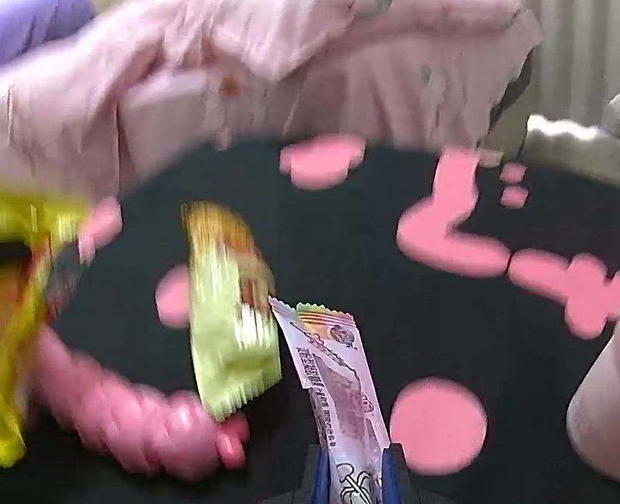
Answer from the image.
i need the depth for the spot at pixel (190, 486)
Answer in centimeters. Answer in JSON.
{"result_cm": 16.6}

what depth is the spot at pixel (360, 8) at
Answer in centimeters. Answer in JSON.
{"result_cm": 47.0}

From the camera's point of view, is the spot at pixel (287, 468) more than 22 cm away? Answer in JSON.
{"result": false}

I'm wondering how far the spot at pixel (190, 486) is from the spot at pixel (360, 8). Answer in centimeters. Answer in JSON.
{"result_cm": 48.8}

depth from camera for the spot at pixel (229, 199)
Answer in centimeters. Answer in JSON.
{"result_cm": 37.1}

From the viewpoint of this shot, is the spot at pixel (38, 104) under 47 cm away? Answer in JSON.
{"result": false}

